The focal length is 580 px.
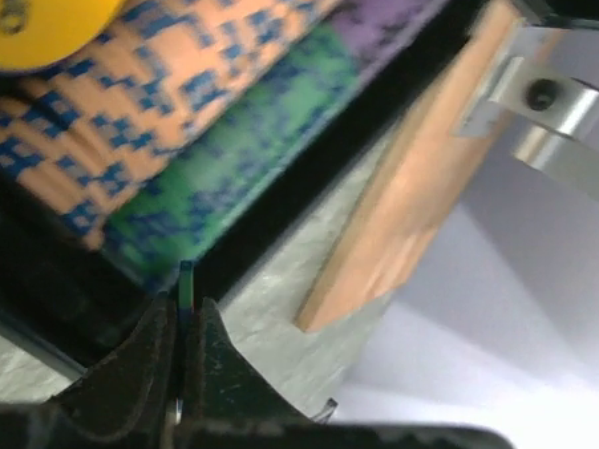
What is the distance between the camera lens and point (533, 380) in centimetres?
69.7

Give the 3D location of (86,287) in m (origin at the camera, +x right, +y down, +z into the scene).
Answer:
(-0.058, 0.017, 0.151)

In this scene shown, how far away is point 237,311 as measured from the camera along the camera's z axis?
34.5cm

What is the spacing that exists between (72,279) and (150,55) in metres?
0.061

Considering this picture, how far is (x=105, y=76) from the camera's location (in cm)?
11.7

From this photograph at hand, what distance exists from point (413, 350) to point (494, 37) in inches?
18.02

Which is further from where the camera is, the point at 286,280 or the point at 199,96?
the point at 286,280

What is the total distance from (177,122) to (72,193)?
0.030 m

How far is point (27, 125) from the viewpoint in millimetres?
110

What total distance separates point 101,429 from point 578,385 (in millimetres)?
710

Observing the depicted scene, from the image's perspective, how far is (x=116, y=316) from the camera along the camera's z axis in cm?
16.9

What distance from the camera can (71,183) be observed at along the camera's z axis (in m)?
0.115

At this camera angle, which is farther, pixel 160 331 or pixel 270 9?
pixel 270 9

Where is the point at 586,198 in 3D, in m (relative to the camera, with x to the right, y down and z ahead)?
(0.305, -0.027, 0.668)

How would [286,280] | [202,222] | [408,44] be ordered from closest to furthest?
[202,222]
[408,44]
[286,280]

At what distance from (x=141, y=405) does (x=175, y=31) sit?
83 mm

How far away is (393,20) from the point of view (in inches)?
7.61

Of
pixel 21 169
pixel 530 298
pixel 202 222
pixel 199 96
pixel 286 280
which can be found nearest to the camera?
pixel 21 169

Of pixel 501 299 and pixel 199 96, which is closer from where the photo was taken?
pixel 199 96

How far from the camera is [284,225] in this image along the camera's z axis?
0.206m

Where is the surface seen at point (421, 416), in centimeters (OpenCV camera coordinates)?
(15.3, 24.6, 75.7)

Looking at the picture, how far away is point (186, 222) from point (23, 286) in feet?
0.162

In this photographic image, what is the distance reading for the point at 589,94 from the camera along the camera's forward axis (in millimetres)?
430
